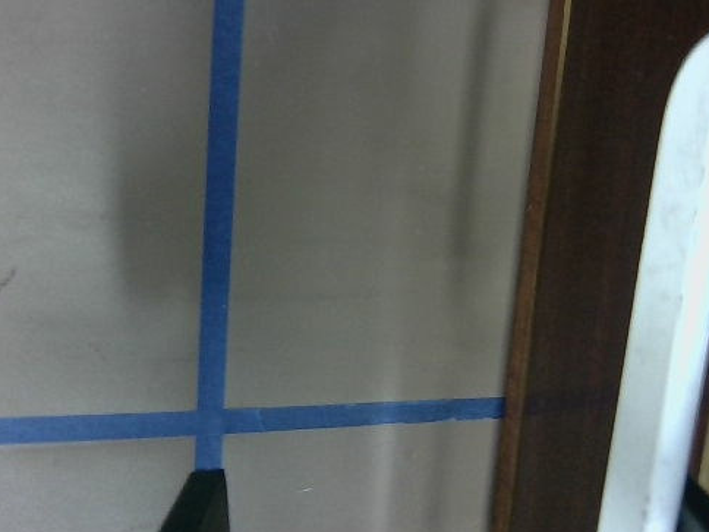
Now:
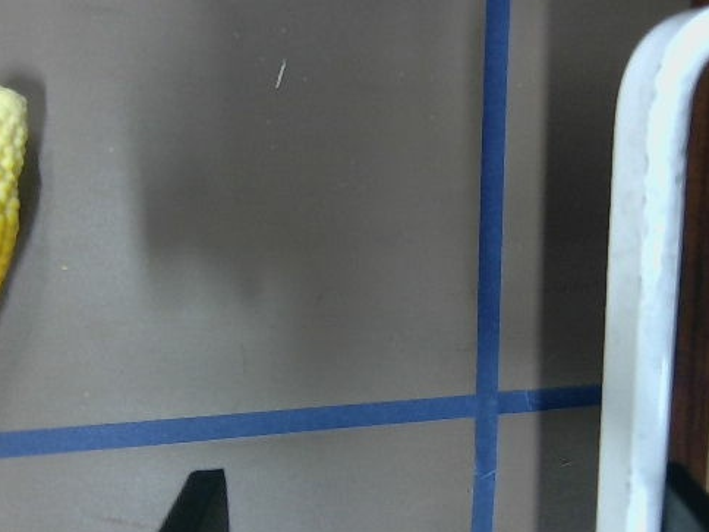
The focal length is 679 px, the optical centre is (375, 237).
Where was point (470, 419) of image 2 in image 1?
[189, 438]
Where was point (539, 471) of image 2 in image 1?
[273, 497]
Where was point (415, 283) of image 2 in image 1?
[122, 282]
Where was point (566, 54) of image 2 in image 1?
[314, 34]
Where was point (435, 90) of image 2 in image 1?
[151, 59]
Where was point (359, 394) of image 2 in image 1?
[49, 406]
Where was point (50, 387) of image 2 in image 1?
out of view
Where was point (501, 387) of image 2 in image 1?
[228, 404]
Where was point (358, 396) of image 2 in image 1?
[47, 408]
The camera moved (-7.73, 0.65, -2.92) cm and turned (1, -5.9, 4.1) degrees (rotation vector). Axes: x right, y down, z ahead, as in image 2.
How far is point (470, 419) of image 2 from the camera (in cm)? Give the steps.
In image 1: (189, 438)
Lens distortion: small
With the camera's turn undone = (189, 438) rotated by (-1, 5.9, -4.1) degrees = (276, 457)
Shift in x = 276 - 470 = -194 px
Pixels from centre = 276 - 375 = -99 px
Depth = (focal length * move right - pixels from centre * move ahead) / shift = (679 * (-7.73) - (-99) * (-2.92)) / (-194) = (-5248.67 - 289.08) / (-194) = -5537.75 / (-194) = 28.5 cm
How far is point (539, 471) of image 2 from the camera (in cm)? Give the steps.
In image 1: (273, 497)
Lens distortion: small
With the camera's turn undone = (273, 497) rotated by (-1, 5.9, -4.1) degrees = (362, 512)
Shift in x = 362 - 539 = -177 px
Pixels from centre = 362 - 375 = -13 px
Depth = (focal length * move right - pixels from centre * move ahead) / shift = (679 * (-7.73) - (-13) * (-2.92)) / (-177) = (-5248.67 - 37.96) / (-177) = -5286.63 / (-177) = 29.9 cm
